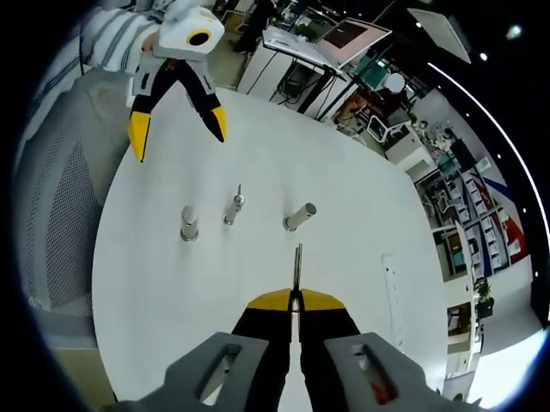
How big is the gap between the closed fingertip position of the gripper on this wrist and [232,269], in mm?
132

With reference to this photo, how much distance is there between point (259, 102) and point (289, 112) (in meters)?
0.096

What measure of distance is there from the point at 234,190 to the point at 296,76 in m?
2.677

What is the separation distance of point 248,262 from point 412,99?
19.954ft

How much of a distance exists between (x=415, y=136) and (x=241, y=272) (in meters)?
3.545

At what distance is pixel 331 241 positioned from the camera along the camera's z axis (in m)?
0.342

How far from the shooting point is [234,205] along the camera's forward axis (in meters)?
0.215

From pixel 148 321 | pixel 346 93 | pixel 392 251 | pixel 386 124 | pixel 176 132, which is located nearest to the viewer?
pixel 148 321

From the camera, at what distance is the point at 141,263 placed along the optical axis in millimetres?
169

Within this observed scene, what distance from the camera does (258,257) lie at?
0.258m

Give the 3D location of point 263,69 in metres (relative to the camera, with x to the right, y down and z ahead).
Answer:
(-0.242, -1.465, 1.471)

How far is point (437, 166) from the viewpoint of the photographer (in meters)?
2.691

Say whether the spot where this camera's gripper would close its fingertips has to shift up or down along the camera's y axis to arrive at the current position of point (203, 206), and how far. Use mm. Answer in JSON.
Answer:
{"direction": "up", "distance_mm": 68}

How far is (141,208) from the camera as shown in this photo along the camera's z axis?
19.7cm

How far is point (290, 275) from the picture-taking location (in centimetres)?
26.9

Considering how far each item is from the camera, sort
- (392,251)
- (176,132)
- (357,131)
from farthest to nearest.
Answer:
(357,131) → (392,251) → (176,132)

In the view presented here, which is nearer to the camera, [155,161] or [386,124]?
[155,161]

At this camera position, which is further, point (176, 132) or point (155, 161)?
point (176, 132)

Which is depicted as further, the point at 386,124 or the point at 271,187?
the point at 386,124

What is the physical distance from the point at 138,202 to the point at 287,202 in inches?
9.88

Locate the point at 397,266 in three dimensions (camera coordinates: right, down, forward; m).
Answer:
(0.310, 0.156, 0.428)

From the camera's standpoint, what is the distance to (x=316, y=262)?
0.304 meters

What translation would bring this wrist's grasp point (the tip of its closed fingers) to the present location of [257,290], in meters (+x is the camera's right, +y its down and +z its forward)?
(-0.044, 0.049, 0.109)

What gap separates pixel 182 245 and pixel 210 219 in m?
0.057

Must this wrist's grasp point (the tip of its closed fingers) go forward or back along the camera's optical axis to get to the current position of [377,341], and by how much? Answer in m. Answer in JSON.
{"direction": "back", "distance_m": 0.074}

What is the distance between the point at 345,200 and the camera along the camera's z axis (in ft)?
1.391

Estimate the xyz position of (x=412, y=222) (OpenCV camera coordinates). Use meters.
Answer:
(0.509, 0.048, 0.610)
